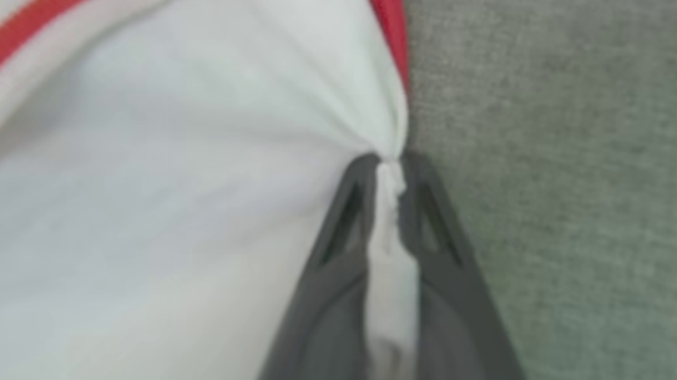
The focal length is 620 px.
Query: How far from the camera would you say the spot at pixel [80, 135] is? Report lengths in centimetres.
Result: 10 centimetres, roughly.
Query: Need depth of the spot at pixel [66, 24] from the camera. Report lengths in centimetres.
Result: That's 10 centimetres.
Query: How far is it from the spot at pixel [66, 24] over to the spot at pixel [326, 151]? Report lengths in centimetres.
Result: 5 centimetres
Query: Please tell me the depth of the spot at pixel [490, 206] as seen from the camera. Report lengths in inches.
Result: 4 inches, roughly.
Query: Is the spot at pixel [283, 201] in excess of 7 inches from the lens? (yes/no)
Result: No.
